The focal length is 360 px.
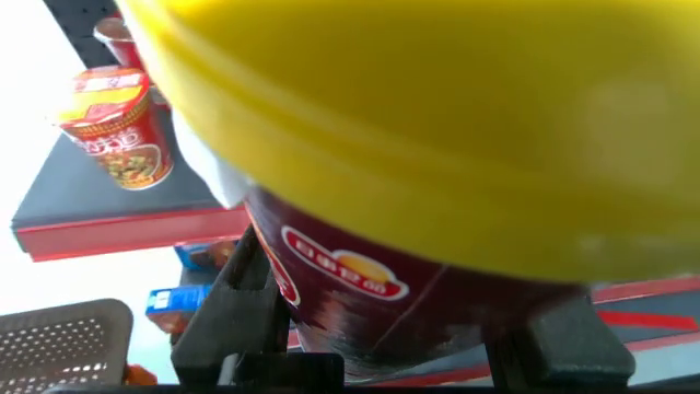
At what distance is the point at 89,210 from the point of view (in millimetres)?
363

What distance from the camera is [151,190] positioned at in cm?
37.9

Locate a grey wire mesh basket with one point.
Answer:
[60,339]

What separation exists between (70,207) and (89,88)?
12.7 centimetres

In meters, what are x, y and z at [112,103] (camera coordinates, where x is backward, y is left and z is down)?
(-0.313, 0.211, -0.087)

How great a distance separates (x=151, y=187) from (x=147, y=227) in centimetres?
4.3

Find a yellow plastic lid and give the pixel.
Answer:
(439, 120)

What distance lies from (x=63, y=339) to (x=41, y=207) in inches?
5.52

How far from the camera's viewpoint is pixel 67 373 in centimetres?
39.6

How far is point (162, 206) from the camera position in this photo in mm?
366

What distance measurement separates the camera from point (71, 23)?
0.476m

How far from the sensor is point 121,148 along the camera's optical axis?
0.329 metres

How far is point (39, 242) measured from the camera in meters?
0.364

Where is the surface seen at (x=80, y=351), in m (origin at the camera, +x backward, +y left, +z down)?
(-0.389, 0.298, 0.167)

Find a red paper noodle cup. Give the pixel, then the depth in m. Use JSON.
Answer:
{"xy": [115, 125], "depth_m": 0.310}

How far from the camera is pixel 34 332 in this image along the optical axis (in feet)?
1.156

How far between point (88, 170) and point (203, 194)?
0.475 ft
